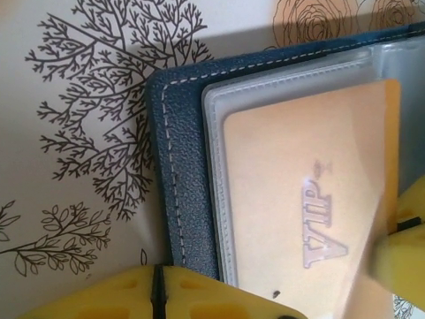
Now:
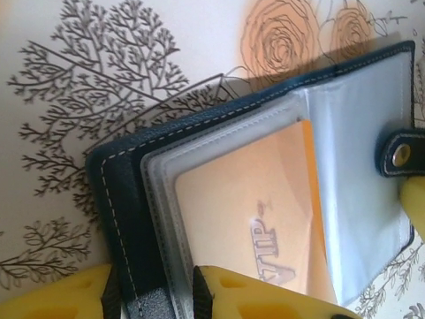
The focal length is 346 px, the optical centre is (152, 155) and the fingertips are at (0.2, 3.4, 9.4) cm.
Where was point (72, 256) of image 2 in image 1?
[92, 244]
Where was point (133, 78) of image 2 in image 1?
[158, 56]
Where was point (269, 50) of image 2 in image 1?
[303, 30]
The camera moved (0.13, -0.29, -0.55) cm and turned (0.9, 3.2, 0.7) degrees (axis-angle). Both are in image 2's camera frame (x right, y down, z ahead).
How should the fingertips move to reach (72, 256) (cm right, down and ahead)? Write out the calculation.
In image 1: (92, 244)
Lens distortion: small
With the camera's turn undone = (92, 244) rotated by (-0.9, -3.2, -0.7) degrees = (73, 252)
Parallax in y = 252 - 256 = -4 px, too small to triangulate
Estimated depth: about 8.9 cm
Right of the camera = (x - centre x) * depth / focal length = (72 - 152) * 8.9 / 346 = -2.1 cm
Down from the camera = (y - centre y) * depth / focal length = (256 - 155) * 8.9 / 346 = 2.6 cm
Offset = (right, down, depth) - fingertips = (-2.1, 2.6, 8.9) - (0.2, 3.4, 9.4) = (-2.3, -0.8, -0.5) cm
Between the fingers? maybe
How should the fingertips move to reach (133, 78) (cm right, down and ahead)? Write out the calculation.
In image 1: (158, 56)
Lens distortion: small
With the camera's turn undone = (158, 56) rotated by (-0.9, -3.2, -0.7) degrees = (138, 62)
Parallax in y = 62 - 78 = -16 px
Pixels from centre = 62 - 155 = -93 px
Depth = (focal length * move down - pixels from centre * move ahead) / parallax = (346 * (-0.29) - (-93) * (-0.55)) / (-16) = (-100.34 - 51.15) / (-16) = -151.49 / (-16) = 9.5 cm
Right of the camera = (x - centre x) * depth / focal length = (133 - 152) * 9.5 / 346 = -0.5 cm
Down from the camera = (y - centre y) * depth / focal length = (78 - 155) * 9.5 / 346 = -2.1 cm
Offset = (right, down, depth) - fingertips = (-0.5, -2.1, 9.5) - (0.2, 3.4, 9.4) = (-0.7, -5.5, 0.1) cm
Between the fingers? no
